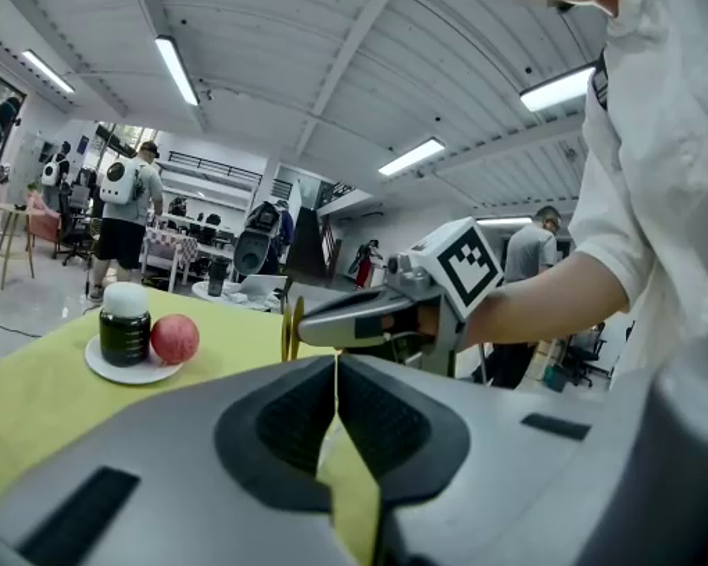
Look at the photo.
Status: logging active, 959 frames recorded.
Q1. What distance is point 164,104 from the camera at?
A1. around 1.67 meters

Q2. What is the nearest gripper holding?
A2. The nearest gripper isn't holding anything.

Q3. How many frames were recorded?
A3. The status says 959 frames were recorded.

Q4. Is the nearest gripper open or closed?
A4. Nearly closed

Q5. What is the distance between the camera and point 231,301?
A5. around 0.88 meters

Q6. Estimate how far from the lens point 339,108 is.
A6. around 1.85 meters

Q7. What is the distance between the camera and the spot near 295,325?
A7. around 0.19 meters

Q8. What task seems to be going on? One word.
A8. Manipulation

